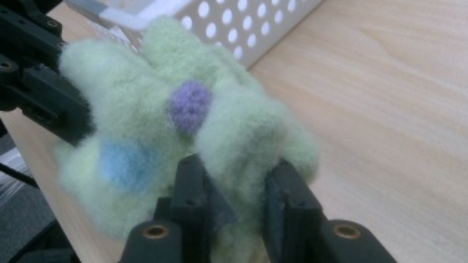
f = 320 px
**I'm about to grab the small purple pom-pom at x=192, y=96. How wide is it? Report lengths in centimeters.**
1.2 cm

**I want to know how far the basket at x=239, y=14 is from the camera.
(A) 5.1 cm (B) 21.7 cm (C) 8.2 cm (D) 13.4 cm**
(B) 21.7 cm

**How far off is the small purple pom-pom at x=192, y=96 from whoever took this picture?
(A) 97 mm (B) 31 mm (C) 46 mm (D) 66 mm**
(A) 97 mm

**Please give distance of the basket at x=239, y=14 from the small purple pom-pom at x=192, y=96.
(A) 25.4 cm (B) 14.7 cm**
(B) 14.7 cm

